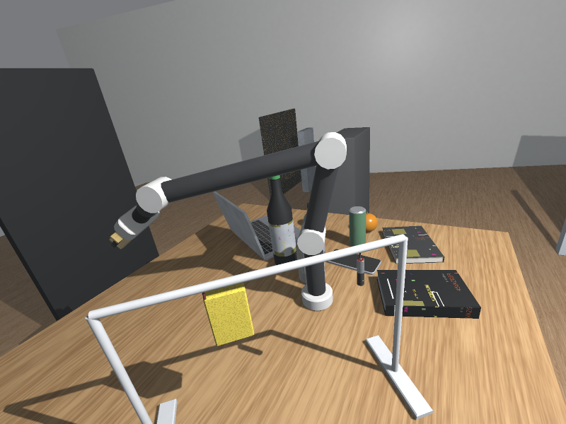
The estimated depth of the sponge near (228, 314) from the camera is 374 mm.
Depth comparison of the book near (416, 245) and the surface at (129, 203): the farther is the surface at (129, 203).
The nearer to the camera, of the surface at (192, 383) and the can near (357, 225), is the surface at (192, 383).
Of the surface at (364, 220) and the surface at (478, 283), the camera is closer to the surface at (478, 283).
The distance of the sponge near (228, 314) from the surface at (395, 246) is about 656 mm.
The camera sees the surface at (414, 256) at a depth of 811 mm.
